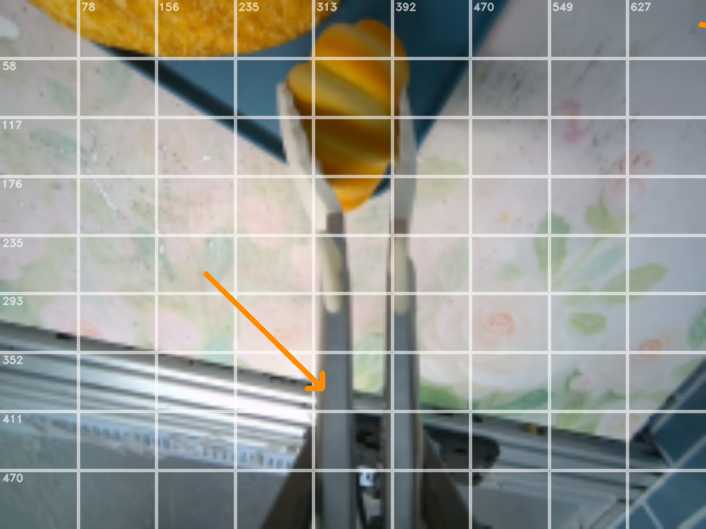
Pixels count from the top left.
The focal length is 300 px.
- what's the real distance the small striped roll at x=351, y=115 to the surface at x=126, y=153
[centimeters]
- Best guess: 18.7 cm.
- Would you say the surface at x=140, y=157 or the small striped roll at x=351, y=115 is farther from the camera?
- The surface at x=140, y=157 is deeper.
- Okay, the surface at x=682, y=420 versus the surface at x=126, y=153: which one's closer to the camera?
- That's the surface at x=126, y=153.
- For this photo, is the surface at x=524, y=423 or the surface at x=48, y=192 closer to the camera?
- Should be the surface at x=48, y=192.
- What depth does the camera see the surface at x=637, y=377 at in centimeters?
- Looks like 28.7 cm.
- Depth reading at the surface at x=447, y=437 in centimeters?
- 31.7 cm.
